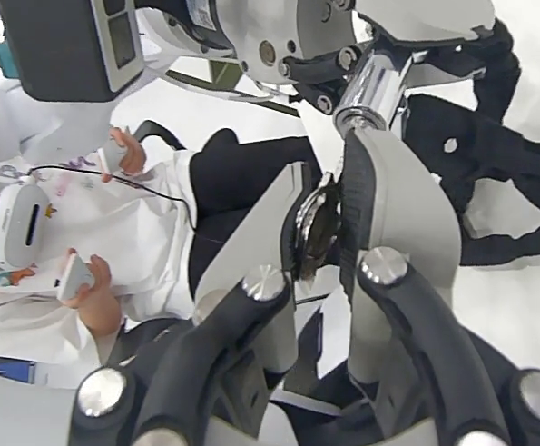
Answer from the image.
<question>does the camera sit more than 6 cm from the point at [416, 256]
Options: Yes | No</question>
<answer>Yes</answer>
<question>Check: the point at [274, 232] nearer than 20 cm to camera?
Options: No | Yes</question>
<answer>Yes</answer>
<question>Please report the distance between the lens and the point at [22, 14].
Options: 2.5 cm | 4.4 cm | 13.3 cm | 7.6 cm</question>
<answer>13.3 cm</answer>
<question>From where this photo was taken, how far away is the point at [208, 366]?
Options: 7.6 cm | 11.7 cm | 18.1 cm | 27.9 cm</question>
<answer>7.6 cm</answer>
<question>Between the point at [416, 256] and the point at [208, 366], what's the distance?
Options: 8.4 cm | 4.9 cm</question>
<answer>4.9 cm</answer>
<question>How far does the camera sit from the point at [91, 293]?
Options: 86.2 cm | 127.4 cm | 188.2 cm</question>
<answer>86.2 cm</answer>
